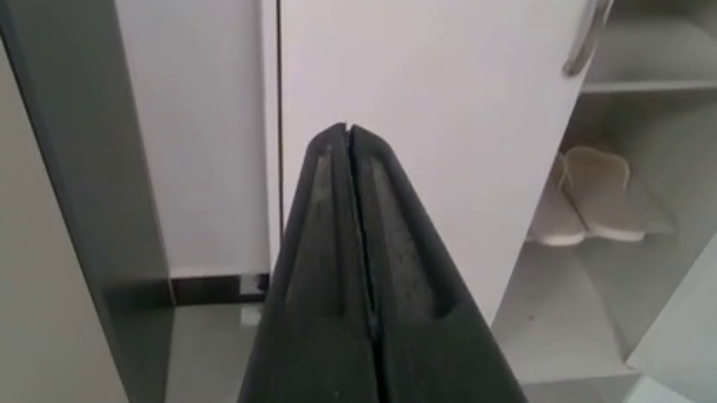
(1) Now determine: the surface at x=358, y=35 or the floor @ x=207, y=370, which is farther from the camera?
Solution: the floor @ x=207, y=370
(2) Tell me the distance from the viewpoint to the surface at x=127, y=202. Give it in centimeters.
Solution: 59.5 centimetres
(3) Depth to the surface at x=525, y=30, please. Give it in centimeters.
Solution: 37.4 centimetres
